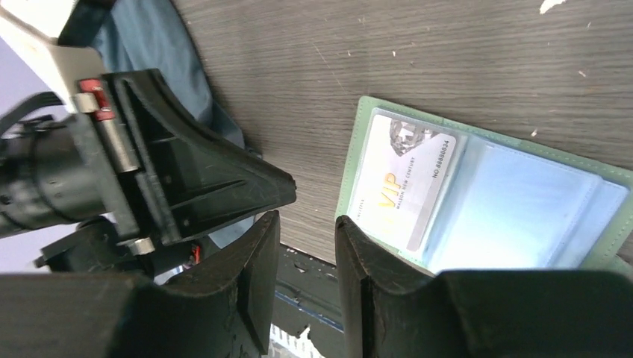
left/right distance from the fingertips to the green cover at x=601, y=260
Right: 15.1 centimetres.
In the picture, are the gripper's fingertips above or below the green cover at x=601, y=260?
Above.
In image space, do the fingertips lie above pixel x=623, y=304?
Yes.
